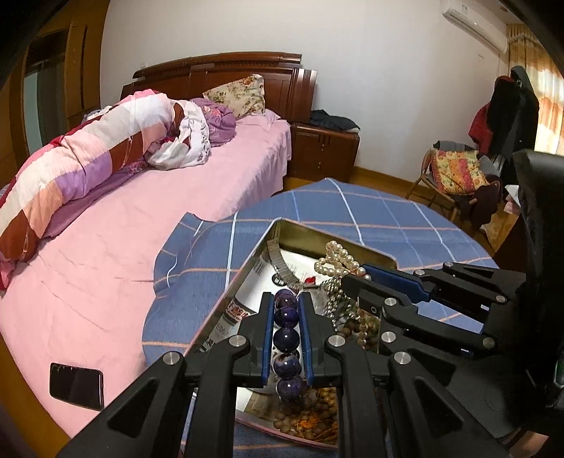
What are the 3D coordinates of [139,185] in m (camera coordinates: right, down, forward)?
(-0.520, -0.208, 0.632)

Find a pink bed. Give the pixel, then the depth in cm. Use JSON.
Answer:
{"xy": [106, 254], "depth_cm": 39.3}

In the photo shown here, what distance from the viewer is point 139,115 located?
56.4 cm

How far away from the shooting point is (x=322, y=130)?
1468 mm

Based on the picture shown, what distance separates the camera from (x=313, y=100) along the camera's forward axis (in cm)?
161.6

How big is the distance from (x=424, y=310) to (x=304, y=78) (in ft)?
5.808

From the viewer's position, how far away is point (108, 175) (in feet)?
1.803

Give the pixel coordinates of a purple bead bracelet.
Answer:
[286, 338]

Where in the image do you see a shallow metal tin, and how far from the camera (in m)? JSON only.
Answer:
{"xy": [247, 268], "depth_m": 0.197}

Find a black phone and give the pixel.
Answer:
[76, 386]

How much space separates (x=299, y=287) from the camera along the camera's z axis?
0.715 ft

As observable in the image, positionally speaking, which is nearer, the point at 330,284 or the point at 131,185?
the point at 330,284

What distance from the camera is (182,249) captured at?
16.45 inches

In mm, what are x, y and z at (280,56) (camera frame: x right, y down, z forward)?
(-34, -1513, 1278)

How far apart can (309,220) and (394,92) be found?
1.968 metres

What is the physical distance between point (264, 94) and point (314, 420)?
6.075ft

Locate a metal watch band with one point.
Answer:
(280, 262)

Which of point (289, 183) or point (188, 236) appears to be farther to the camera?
point (289, 183)

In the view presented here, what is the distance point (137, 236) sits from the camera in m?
0.450

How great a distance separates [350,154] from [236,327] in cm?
163.7

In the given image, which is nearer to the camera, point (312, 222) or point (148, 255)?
point (312, 222)

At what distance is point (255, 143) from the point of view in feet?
3.461
